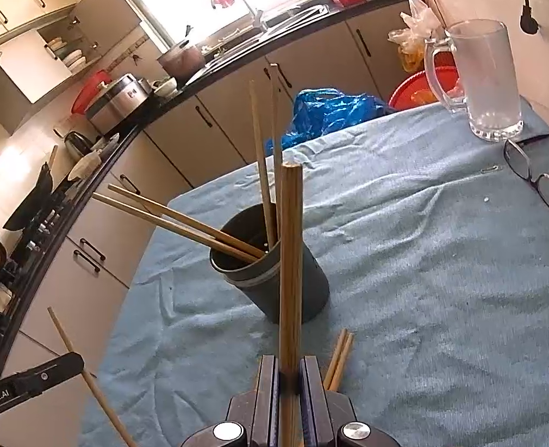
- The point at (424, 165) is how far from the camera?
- 15.6 inches
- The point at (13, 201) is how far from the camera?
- 51.3 inches
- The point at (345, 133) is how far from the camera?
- 21.1 inches
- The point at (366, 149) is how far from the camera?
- 18.9 inches
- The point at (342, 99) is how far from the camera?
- 31.9 inches
